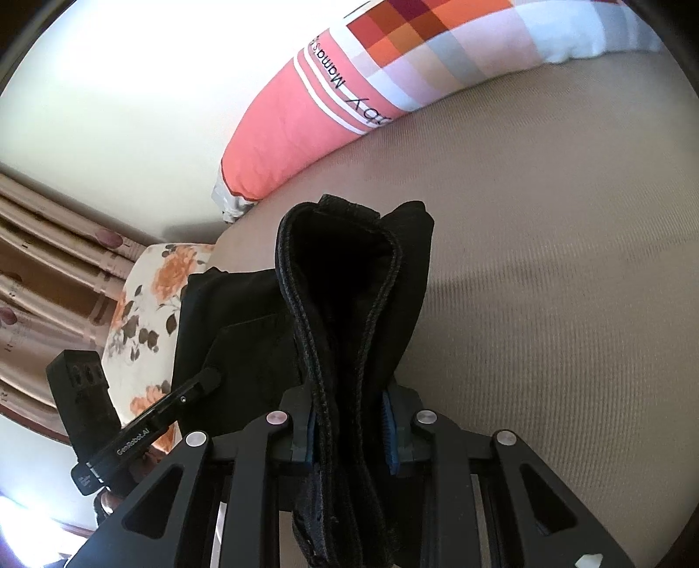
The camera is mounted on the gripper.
Prompt: Which of these two is further from the camera: pixel (368, 316), the floral cushion at (149, 323)?
Response: the floral cushion at (149, 323)

Prompt: Tell me which of pixel (303, 106) and pixel (571, 380) sits nearer to the lens.
Response: pixel (571, 380)

Prompt: Work out how far pixel (133, 319) is from the camera's viewpoint.
Response: 61.2 centimeters

Prompt: Figure out whether pixel (458, 152) or pixel (555, 393) is nearer the camera.
Response: pixel (555, 393)

Prompt: Camera-to-pixel (439, 261) range?
Response: 19.9 centimeters

